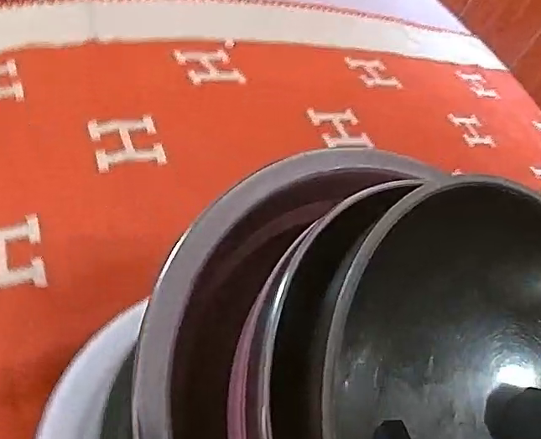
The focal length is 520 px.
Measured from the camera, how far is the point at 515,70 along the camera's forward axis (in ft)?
6.025

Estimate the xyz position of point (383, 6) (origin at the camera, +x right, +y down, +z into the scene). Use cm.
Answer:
(14.5, -28.3, 62.5)

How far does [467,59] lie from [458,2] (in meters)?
1.671

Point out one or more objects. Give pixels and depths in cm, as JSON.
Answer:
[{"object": "nested steel bowls", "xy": [446, 400], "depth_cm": 13.0}, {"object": "white plate", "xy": [94, 408], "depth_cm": 16.8}]

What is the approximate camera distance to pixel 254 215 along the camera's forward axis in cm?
12.6

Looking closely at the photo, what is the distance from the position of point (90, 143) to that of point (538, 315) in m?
0.243

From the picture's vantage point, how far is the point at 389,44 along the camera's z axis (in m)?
0.534

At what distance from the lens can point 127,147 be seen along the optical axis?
0.289 metres

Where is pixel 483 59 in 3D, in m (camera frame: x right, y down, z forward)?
(0.285, -0.226, 0.639)

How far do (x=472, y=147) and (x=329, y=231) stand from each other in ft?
1.247

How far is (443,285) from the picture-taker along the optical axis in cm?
13.4

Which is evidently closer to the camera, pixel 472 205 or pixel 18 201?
pixel 472 205

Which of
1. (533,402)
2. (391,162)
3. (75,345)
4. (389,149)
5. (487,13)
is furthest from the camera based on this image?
(487,13)

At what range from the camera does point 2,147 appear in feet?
0.848

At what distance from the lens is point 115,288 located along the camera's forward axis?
0.225 m

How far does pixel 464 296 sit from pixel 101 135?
0.228 m

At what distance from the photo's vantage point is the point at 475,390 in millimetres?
134

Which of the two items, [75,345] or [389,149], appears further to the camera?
[389,149]
